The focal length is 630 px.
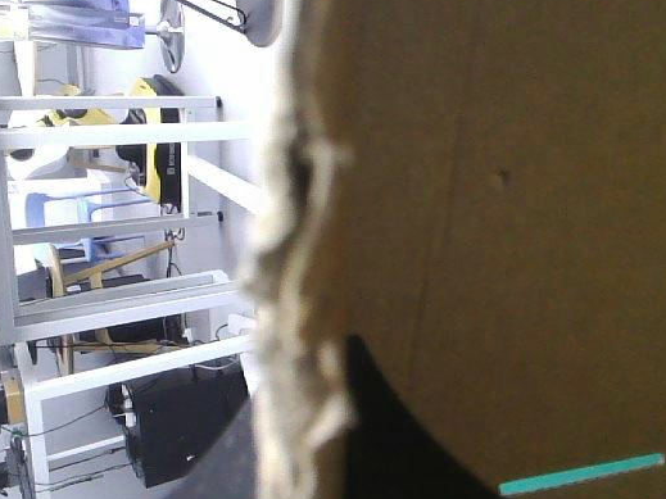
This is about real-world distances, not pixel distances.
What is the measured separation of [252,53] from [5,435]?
165.6cm

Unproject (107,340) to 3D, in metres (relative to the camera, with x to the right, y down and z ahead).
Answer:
(-1.151, 0.463, 3.248)

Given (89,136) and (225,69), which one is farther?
(225,69)

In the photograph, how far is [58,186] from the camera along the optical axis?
11.913 feet

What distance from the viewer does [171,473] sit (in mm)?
2312

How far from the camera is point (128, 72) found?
3820 millimetres

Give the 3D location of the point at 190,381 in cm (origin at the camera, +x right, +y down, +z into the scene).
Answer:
(-51.5, 47.7, 231.7)

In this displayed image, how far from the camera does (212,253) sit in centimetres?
312.9

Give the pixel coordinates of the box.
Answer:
(526, 196)

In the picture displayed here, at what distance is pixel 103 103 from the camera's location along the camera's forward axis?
2630 millimetres

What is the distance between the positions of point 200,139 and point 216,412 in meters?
1.033

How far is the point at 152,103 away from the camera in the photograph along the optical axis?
2.773m

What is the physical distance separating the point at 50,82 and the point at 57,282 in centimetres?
166.3

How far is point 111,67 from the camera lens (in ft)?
13.648

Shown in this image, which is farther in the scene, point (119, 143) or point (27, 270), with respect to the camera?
point (27, 270)

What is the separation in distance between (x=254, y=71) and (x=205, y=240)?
1.054m

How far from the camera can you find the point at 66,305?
2.176 meters

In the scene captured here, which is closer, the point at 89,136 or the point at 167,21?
the point at 89,136
